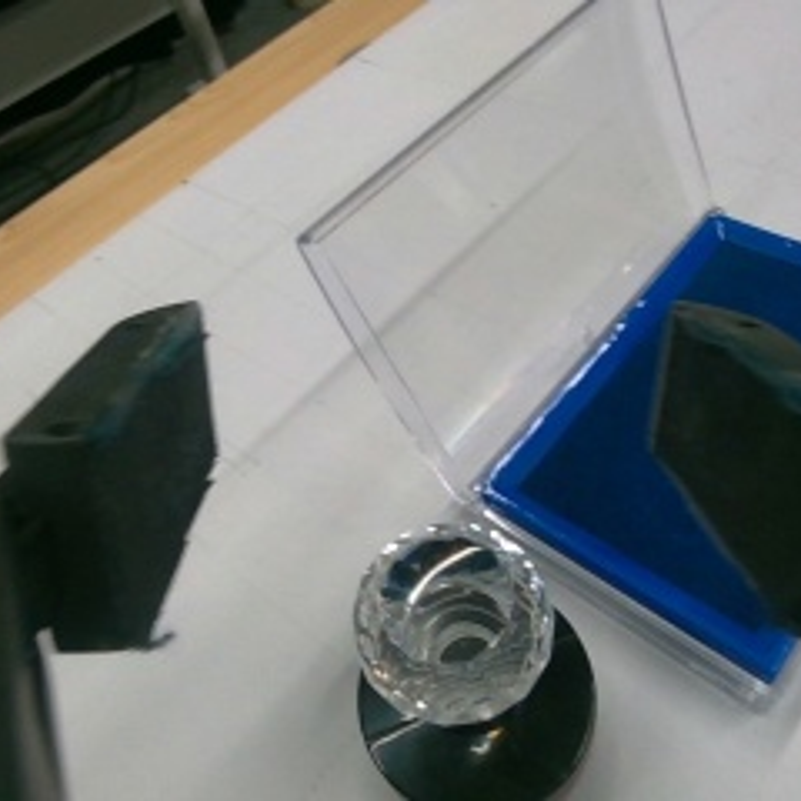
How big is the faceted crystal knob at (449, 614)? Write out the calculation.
True span ≈ 3.2 cm
Edge pixels: (422, 532), (484, 719)
Span in the image = √((484 - 422)² + (719 - 532)²) = 197 px
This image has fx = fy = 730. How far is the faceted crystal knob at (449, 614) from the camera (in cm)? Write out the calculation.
Depth = focal length · true span / span in the image = 730 · 3.2 / 197 = 11.9 cm
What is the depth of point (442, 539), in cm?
12.9
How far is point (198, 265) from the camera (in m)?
0.304
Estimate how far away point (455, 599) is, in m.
0.125
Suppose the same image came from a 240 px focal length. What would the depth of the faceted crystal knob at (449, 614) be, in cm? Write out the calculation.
Depth = focal length · true span / span in the image = 240 · 3.2 / 197 = 3.9 cm
